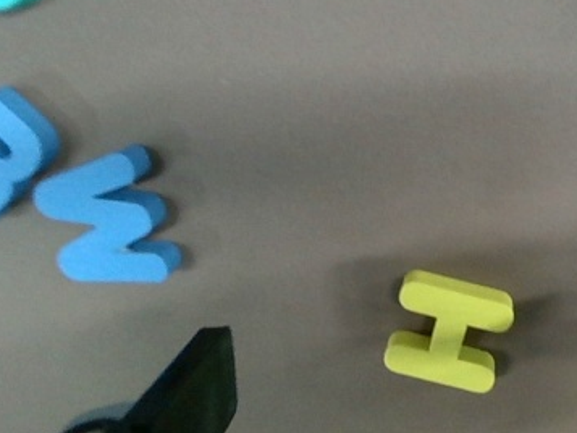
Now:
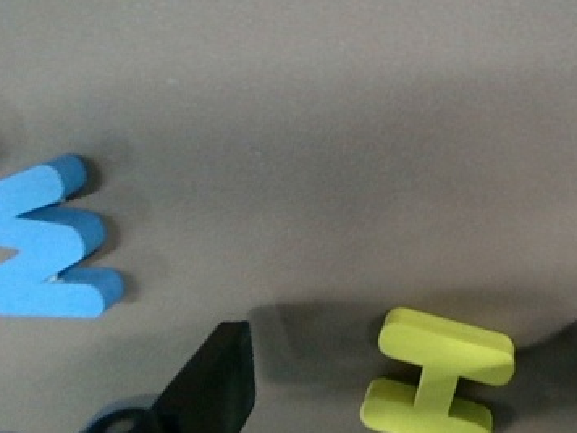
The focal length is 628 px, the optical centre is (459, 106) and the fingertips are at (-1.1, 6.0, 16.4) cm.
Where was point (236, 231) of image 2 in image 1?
[278, 208]
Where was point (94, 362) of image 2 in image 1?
[157, 321]
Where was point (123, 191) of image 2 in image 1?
[182, 175]
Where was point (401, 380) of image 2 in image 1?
[418, 331]
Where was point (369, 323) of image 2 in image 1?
[391, 282]
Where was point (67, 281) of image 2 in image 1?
[135, 252]
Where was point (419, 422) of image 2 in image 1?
[433, 365]
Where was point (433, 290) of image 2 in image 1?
[445, 252]
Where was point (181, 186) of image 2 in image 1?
[231, 171]
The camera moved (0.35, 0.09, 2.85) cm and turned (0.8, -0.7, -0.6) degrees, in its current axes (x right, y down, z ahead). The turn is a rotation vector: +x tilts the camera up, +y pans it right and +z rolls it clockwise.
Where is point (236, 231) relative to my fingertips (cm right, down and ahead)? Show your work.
In image 1: (278, 208)
Lens distortion: small
Corrected for the turn = (278, 208) rotated by (-0.8, 0.7, 0.6) degrees = (285, 215)
Shift in x = 285 - 236 = 49 px
Pixels from centre = 285 - 459 = -174 px
Depth = (focal length × move right - pixels from centre × move ahead) / shift = (628 × 0.35 - (-174) × 2.85) / 49 = (219.8 - (-495.9)) / 49 = 715.7 / 49 = 14.6 cm
Right of the camera = (x - centre x) × depth / focal length = (236 - 459) × 14.6 / 628 = -5.2 cm
Down from the camera = (y - centre y) × depth / focal length = (231 - 106) × 14.6 / 628 = 2.9 cm
Offset = (right, down, depth) - fingertips = (-5.2, 2.9, 14.6) - (-1.1, 6.0, 16.4) = (-4.1, -3.1, -1.8) cm
Between the fingers? no
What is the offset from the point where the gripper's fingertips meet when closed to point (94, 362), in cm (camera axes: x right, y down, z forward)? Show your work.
In image 1: (157, 321)
Lens distortion: small
Corrected for the turn = (157, 321) rotated by (-0.8, 0.7, 0.6) degrees = (163, 326)
Shift in x = 163 - 94 = 69 px
Pixels from centre = 163 - 459 = -296 px
Depth = (focal length × move right - pixels from centre × move ahead) / shift = (628 × 0.35 - (-296) × 2.85) / 69 = (219.8 - (-843.6)) / 69 = 1063.4 / 69 = 15.4 cm
Right of the camera ≈ -9.1 cm
Down from the camera ≈ 6.4 cm
Offset = (right, down, depth) - fingertips = (-9.1, 6.4, 15.4) - (-1.1, 6.0, 16.4) = (-8.0, 0.4, -1.0) cm
Between the fingers? no
